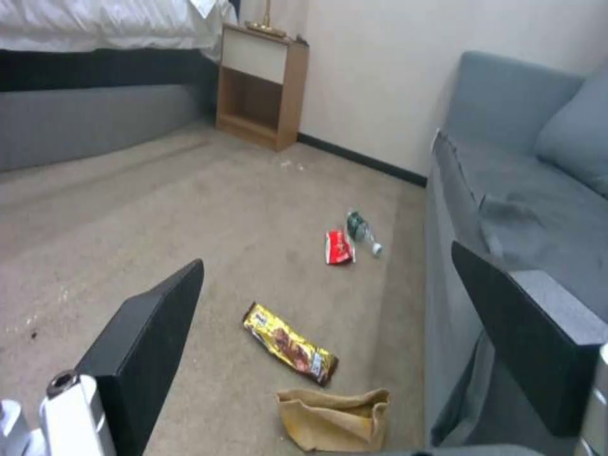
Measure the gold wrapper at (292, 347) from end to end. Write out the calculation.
Physical size ≈ 20.1 cm
Edge pixels: (245, 315), (331, 374)
Size in the image = sqrt((331 - 245)^2 + (374 - 315)^2) = 104 px
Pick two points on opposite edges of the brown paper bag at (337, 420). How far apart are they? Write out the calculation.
Physical size ≈ 16.8 cm
Edge pixels: (282, 420), (387, 420)
Size in the image = 387 - 282 = 105 px
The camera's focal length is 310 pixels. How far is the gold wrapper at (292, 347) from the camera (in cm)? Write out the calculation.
Distance from the camera = focal length * physical size / size in the image = 310 * 20.1 / 104 = 59.9 cm
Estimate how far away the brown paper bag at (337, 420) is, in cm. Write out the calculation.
Distance from the camera = focal length * physical size / size in the image = 310 * 16.8 / 105 = 49.6 cm
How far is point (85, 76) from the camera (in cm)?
107.9
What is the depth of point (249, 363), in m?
0.594
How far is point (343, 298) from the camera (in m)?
0.828
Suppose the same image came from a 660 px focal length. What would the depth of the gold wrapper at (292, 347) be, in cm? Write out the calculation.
Distance from the camera = focal length * physical size / size in the image = 660 * 20.1 / 104 = 127.6 cm
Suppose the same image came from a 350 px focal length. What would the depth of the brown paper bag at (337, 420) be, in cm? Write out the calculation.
Distance from the camera = focal length * physical size / size in the image = 350 * 16.8 / 105 = 56.0 cm
